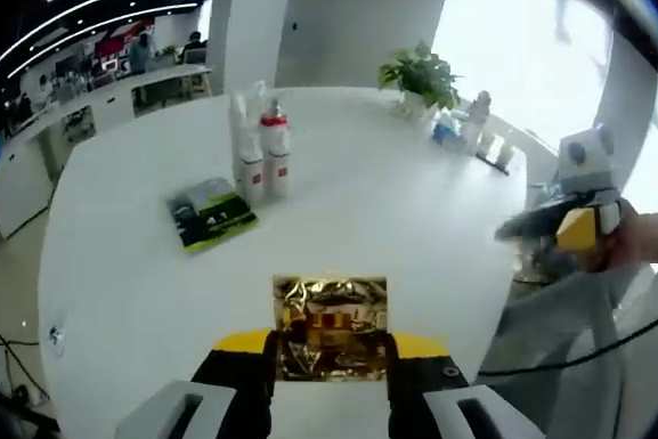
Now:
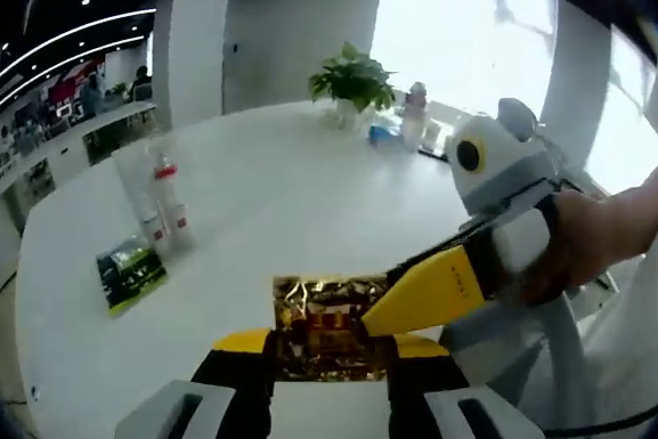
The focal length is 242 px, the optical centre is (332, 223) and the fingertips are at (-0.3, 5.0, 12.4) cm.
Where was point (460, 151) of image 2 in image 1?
[571, 148]
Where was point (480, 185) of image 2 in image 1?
[580, 176]
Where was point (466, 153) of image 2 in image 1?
[576, 151]
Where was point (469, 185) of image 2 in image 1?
[573, 173]
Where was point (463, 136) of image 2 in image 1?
[574, 139]
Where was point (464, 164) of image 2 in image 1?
[573, 158]
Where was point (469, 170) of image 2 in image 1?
[576, 163]
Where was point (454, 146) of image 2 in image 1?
[565, 145]
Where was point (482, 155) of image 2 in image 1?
[586, 155]
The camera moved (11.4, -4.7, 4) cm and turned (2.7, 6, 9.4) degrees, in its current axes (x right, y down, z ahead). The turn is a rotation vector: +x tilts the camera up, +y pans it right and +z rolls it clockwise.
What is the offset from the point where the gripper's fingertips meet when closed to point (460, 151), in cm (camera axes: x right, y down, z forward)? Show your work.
Match in image 1: (571, 148)
Lens distortion: too large to triangulate
Estimated depth ≈ 15.3 cm
Right of the camera ≈ 9.3 cm
Down from the camera ≈ -5.3 cm
Offset = (right, down, depth) - fingertips = (9.3, -5.3, 15.3) - (-0.3, 5.0, 12.4) = (9.6, -10.3, 2.9) cm
Between the fingers? no
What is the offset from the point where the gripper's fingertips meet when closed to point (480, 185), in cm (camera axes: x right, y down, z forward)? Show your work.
Match in image 1: (580, 176)
Lens distortion: too large to triangulate
Estimated depth ≈ 14.3 cm
Right of the camera ≈ 10.2 cm
Down from the camera ≈ -2.6 cm
Offset = (right, down, depth) - fingertips = (10.2, -2.6, 14.3) - (-0.3, 5.0, 12.4) = (10.5, -7.6, 1.9) cm
Between the fingers? no
